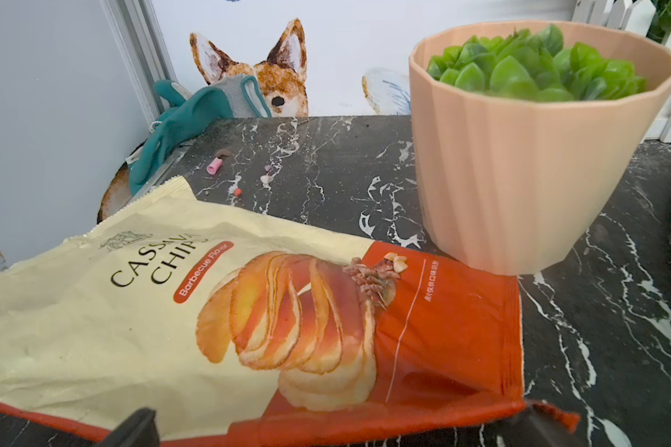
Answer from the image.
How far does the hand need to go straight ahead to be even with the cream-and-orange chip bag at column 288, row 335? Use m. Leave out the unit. 0.085
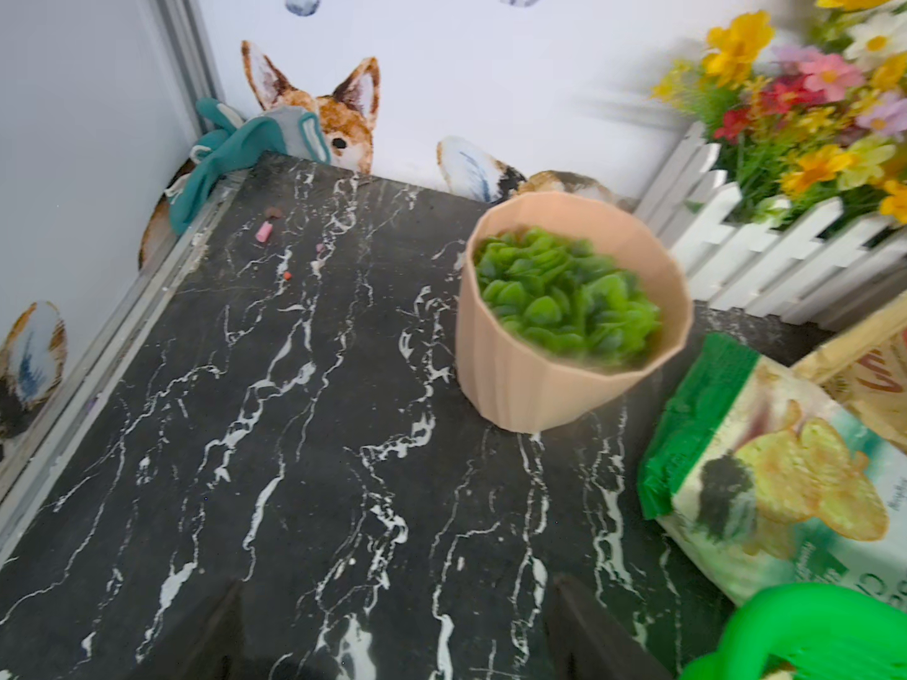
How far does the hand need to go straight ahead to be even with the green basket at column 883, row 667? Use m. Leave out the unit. 0.057
